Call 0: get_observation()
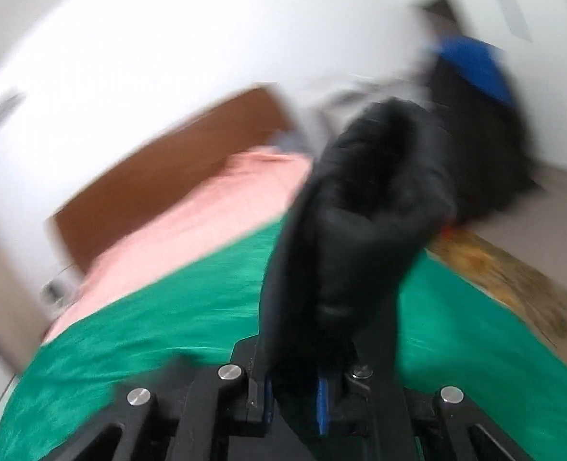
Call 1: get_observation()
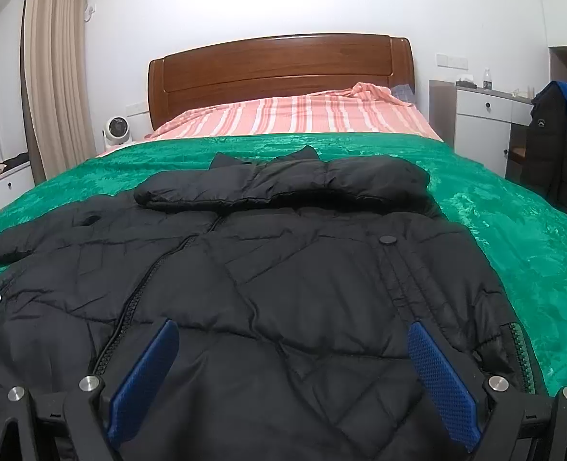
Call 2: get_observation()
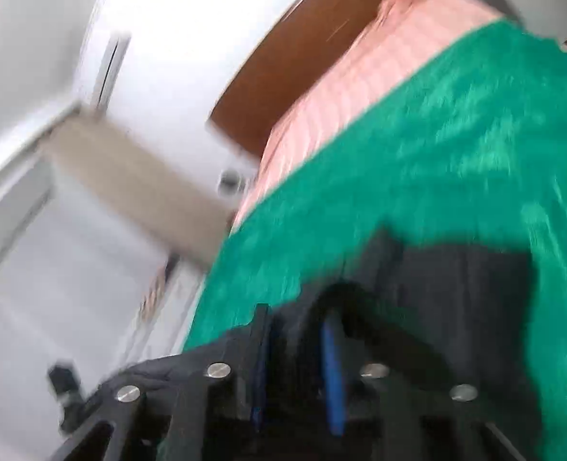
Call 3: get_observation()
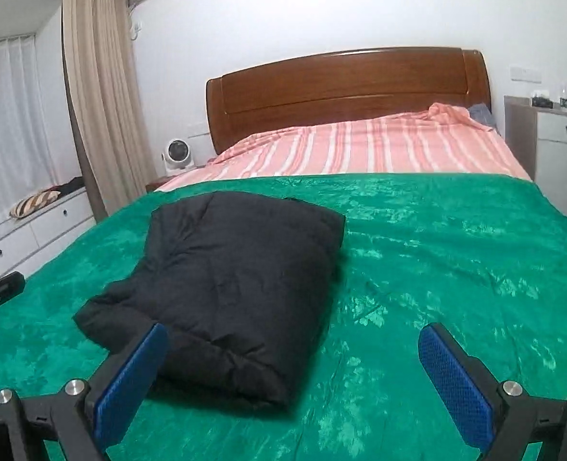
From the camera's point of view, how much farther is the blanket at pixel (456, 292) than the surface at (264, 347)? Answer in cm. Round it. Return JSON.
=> {"result_cm": 10}
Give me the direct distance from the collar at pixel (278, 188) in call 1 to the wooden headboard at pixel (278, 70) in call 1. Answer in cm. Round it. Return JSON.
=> {"result_cm": 170}
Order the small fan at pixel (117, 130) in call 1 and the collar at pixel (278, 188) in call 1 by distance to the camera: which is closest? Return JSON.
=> {"result": "collar"}
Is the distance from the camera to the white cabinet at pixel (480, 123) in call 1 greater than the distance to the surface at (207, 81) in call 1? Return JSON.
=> {"result": false}
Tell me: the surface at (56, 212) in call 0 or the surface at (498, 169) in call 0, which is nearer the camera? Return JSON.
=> {"result": "surface at (498, 169) in call 0"}
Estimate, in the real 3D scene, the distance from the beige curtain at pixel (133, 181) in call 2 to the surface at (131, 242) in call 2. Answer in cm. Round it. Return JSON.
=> {"result_cm": 69}
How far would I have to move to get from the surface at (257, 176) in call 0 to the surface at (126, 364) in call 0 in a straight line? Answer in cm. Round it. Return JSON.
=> {"result_cm": 119}
